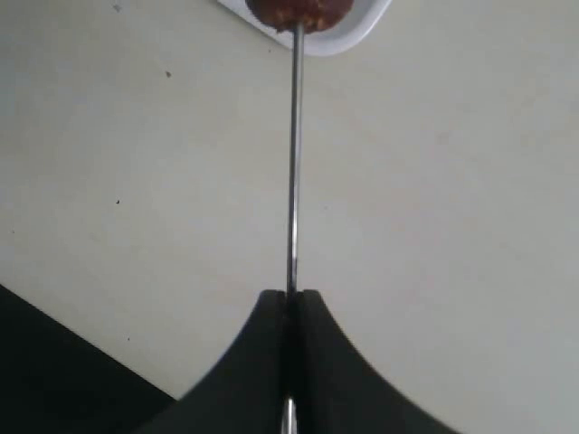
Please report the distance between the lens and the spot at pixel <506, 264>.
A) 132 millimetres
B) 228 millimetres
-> B
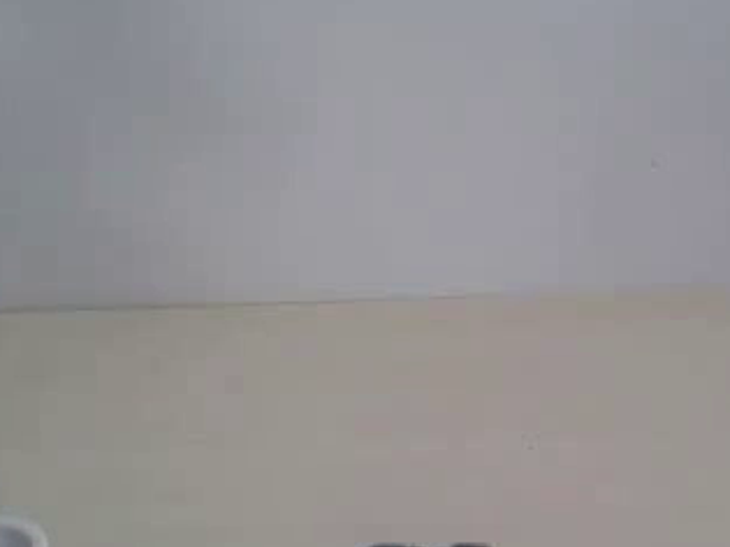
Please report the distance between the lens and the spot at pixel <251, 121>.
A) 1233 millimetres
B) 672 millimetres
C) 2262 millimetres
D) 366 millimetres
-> B
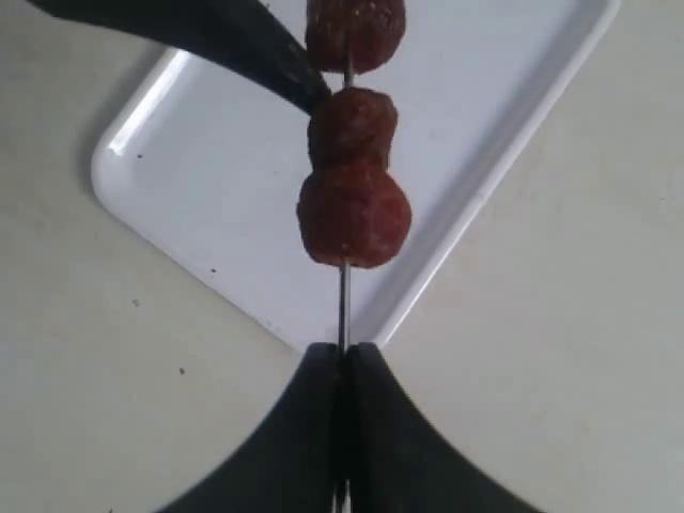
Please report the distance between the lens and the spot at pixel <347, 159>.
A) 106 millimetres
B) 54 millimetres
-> A
